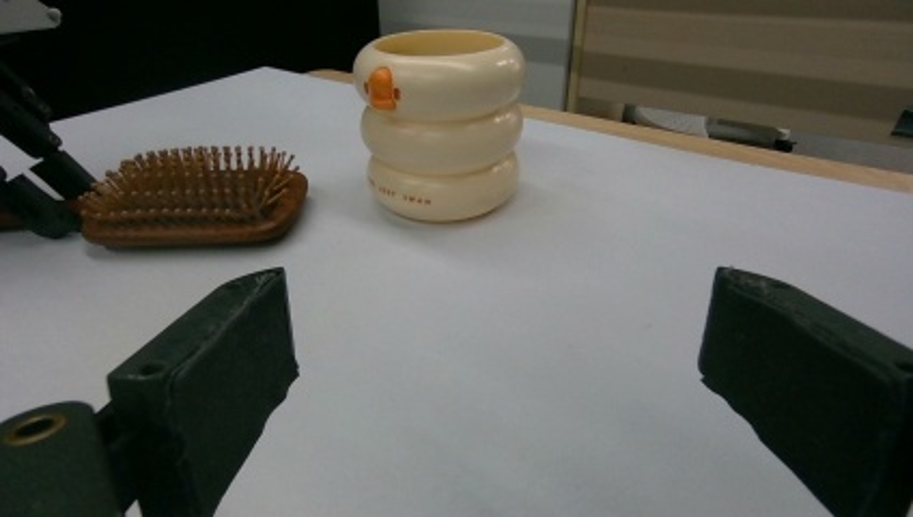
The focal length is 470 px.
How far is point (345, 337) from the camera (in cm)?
21.8
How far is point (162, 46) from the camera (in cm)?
127.5
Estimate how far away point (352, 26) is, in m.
1.516
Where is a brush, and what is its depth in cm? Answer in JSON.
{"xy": [197, 199], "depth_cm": 28.0}
